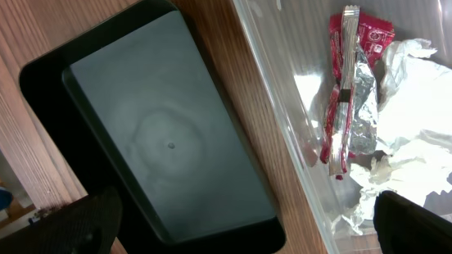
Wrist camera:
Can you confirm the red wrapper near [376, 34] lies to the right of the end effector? yes
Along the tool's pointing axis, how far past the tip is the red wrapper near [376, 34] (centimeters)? 13.2 cm
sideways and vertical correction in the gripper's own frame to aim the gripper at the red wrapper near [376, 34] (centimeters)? right: 9.6 cm / up: 3.4 cm
